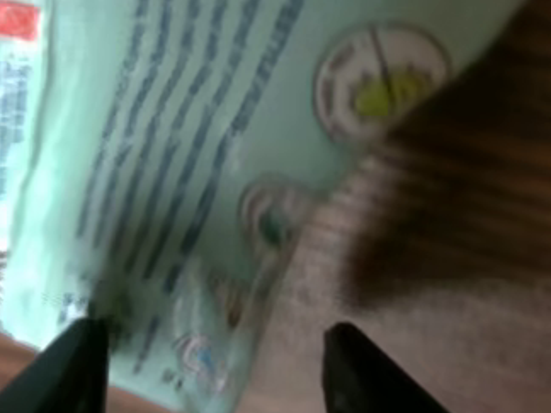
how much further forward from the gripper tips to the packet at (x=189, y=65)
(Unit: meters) 0.007
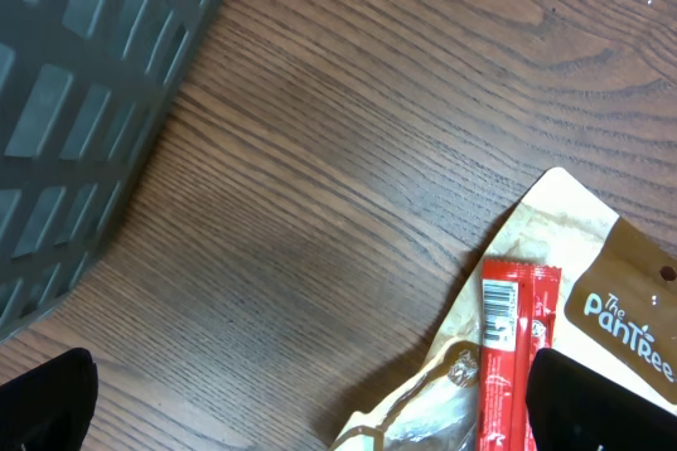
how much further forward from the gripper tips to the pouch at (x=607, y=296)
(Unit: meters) 0.093
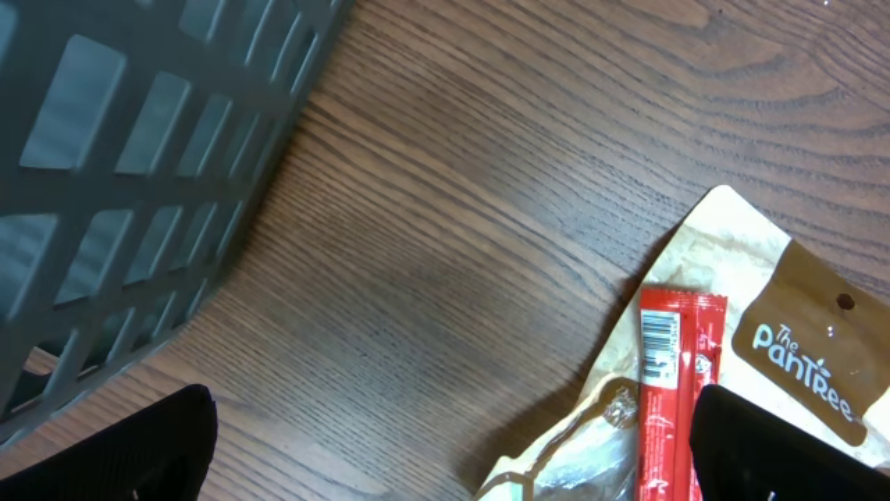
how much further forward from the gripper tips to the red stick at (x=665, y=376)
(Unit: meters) 0.081
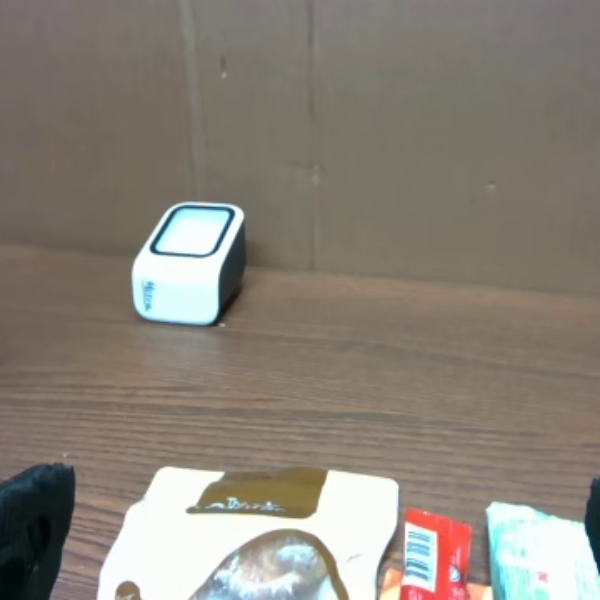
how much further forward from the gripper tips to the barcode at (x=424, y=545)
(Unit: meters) 0.112
